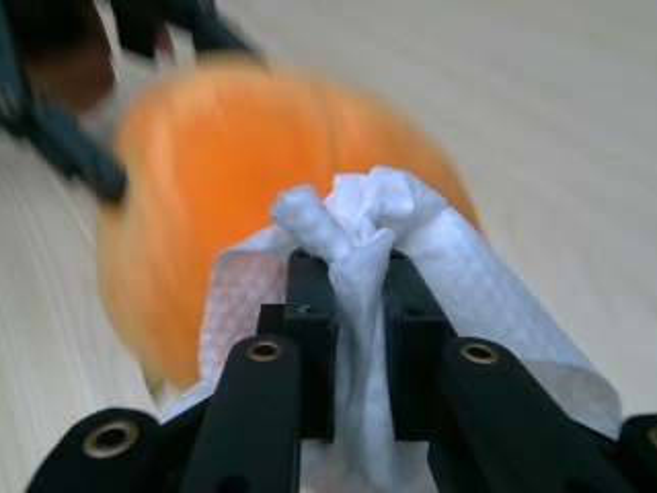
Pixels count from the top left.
The depth of the surface at x=46, y=411 is 6.9 inches.
From the viewpoint of this photo, the surface at x=284, y=89 is 5.0 inches away.
The surface at x=485, y=124 has a depth from the camera of 10.1 inches.
Straight-line distance, the surface at x=358, y=333 to the surface at x=46, y=411: 6.3 inches.
Taking depth into account, the surface at x=284, y=89 and the surface at x=1, y=77 are 3.6 inches apart.
The surface at x=29, y=272 lies at a distance from the surface at x=128, y=255 of about 5.4 inches.
The distance from the camera to the surface at x=1, y=77 is 5.3 inches.
As far as I can tell, the surface at x=29, y=272 is 8.7 inches from the camera.
